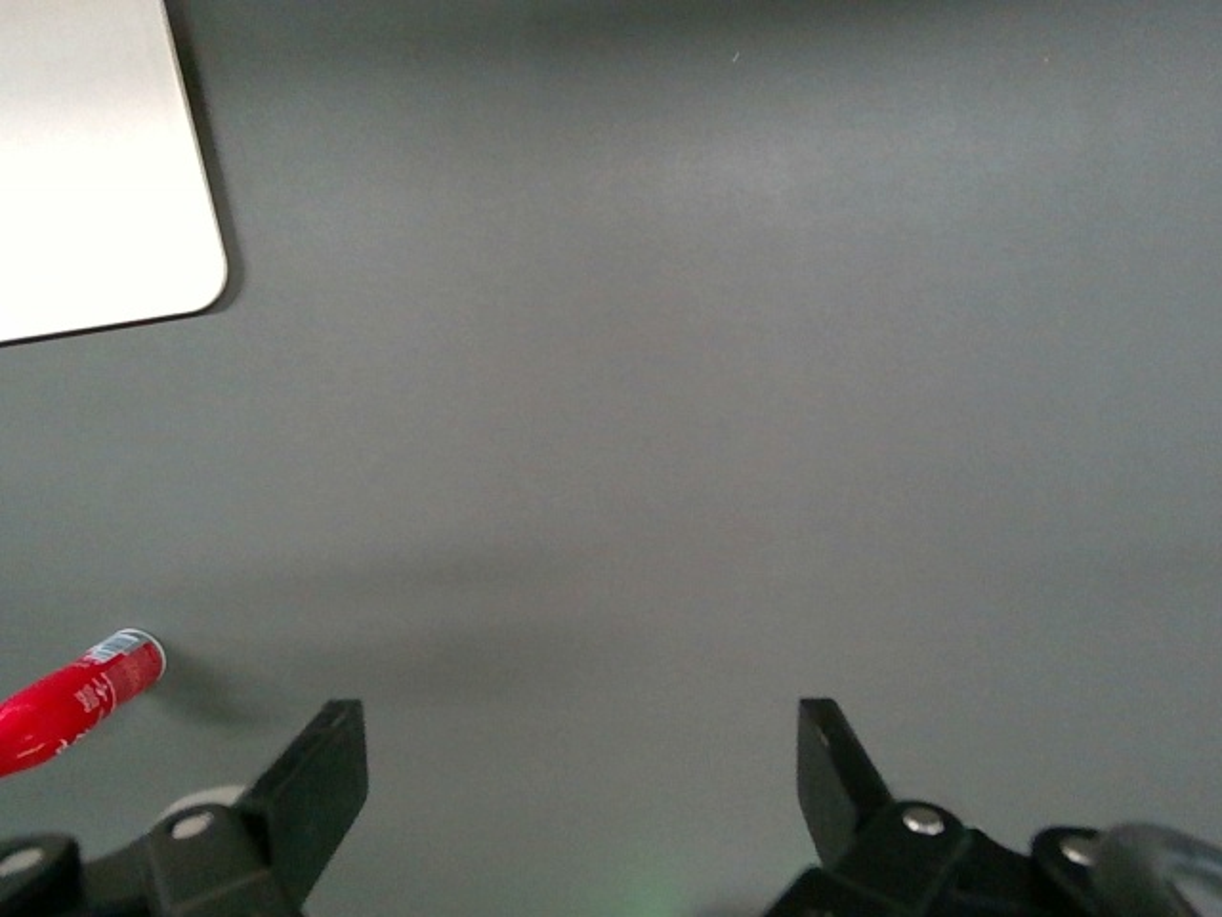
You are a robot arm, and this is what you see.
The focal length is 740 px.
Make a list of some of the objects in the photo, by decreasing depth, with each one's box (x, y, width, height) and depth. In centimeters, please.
- silver laptop: [0, 0, 227, 342], 54.4 cm
- red marker: [0, 629, 166, 147], 49.9 cm

